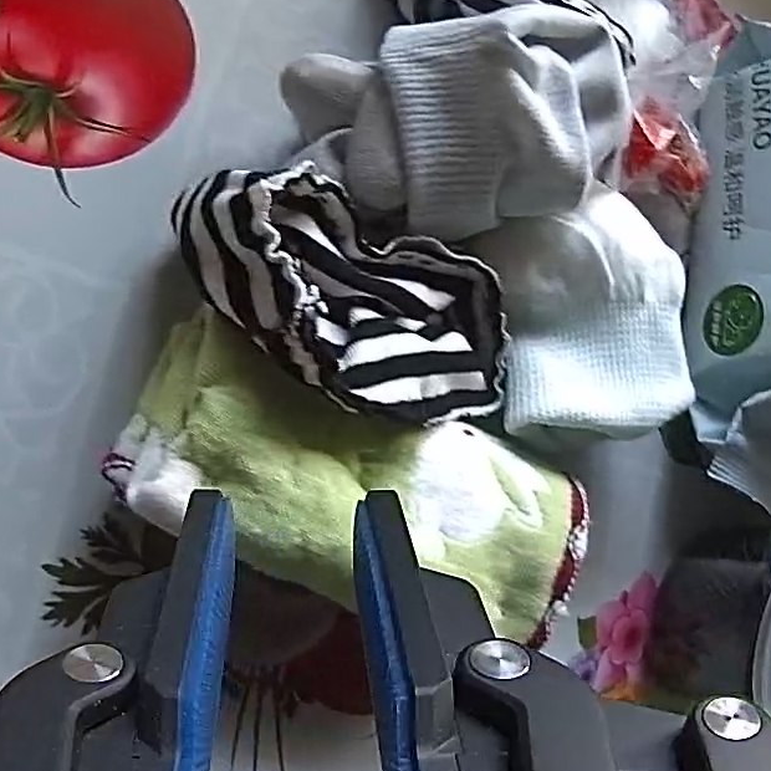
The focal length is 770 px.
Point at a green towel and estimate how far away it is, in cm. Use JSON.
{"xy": [225, 420], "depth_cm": 15.0}
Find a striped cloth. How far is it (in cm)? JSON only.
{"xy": [398, 331], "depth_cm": 17.2}
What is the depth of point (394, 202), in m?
0.176
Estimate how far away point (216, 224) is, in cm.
15.5
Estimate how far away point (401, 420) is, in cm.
16.5
